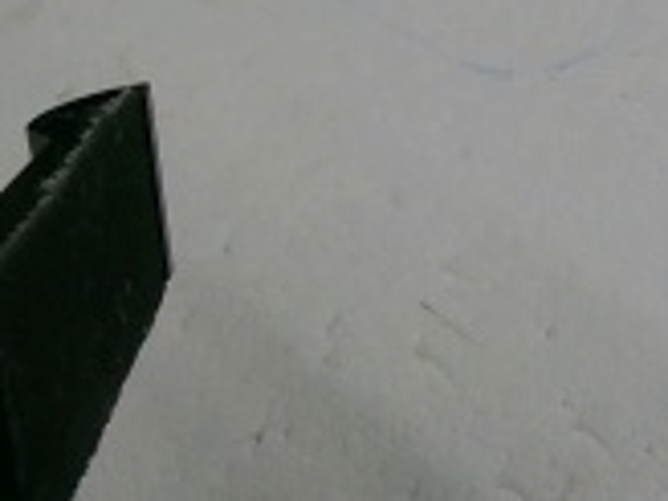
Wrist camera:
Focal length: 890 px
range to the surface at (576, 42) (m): 0.229
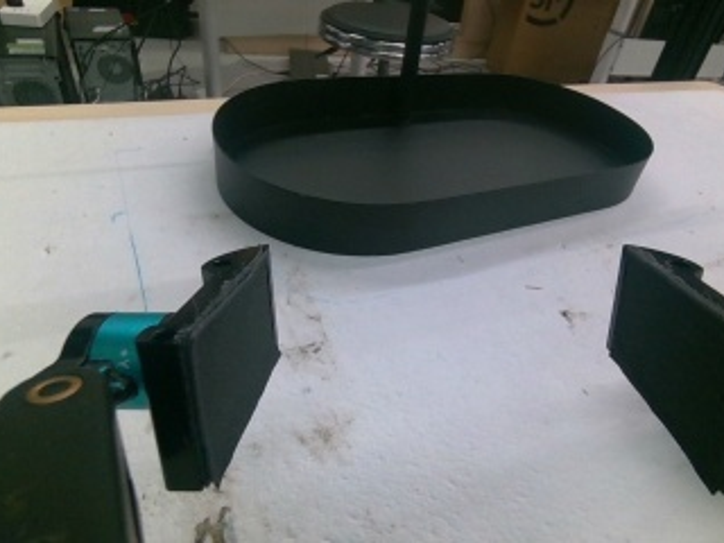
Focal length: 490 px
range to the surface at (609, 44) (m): 1.993
